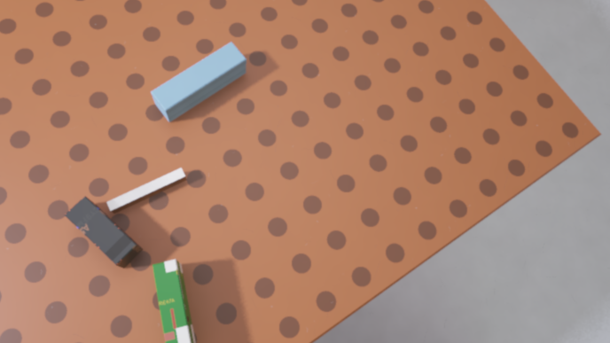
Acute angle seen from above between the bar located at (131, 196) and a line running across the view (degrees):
29
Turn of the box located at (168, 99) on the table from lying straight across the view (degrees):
39
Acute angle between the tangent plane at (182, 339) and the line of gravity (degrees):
90
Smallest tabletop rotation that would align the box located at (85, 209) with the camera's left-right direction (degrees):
40
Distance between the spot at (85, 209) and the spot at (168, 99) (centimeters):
11
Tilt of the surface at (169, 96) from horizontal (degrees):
0
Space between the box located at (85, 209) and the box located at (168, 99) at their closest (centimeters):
10
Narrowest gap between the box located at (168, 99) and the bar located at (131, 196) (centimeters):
5
